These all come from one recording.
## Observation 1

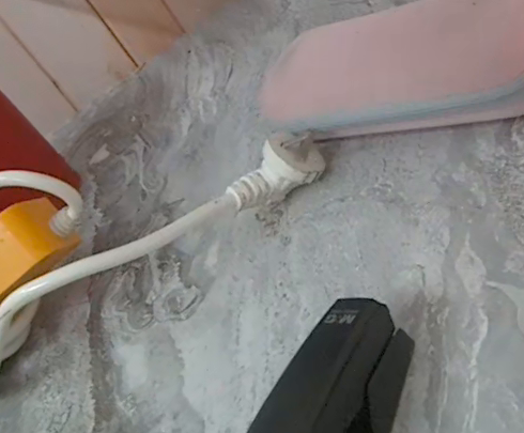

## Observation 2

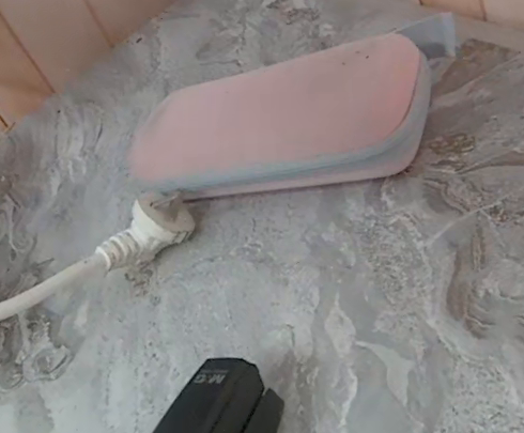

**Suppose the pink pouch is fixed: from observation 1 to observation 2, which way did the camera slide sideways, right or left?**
Right

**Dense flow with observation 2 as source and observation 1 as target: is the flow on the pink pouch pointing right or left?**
Right

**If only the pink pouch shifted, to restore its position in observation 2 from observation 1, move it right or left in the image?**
Left

